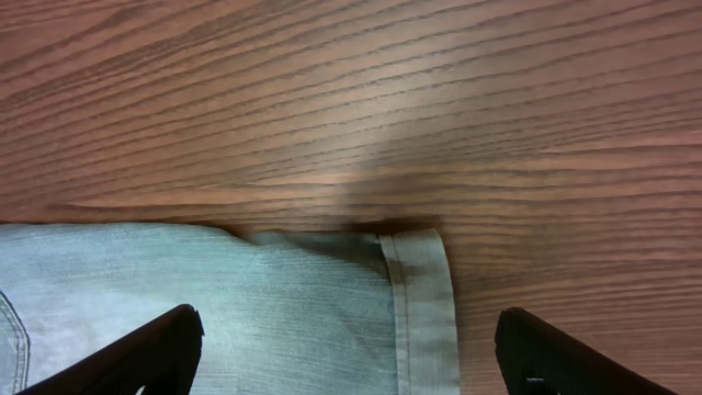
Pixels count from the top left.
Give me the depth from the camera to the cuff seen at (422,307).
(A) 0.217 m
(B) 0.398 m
A
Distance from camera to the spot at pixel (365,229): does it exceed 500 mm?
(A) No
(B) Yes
A
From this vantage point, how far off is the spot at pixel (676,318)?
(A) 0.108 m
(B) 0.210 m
B
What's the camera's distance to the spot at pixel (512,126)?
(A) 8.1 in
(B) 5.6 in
A
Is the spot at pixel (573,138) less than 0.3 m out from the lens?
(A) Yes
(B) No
A
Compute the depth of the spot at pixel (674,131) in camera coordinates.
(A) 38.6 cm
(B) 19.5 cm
B
